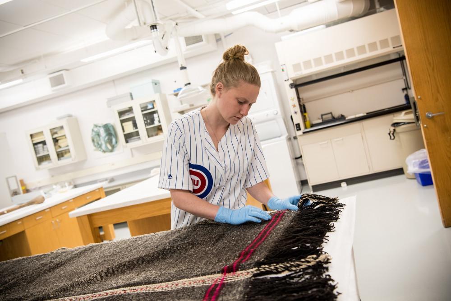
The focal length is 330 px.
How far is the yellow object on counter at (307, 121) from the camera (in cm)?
536.1
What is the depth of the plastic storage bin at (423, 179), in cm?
415.6
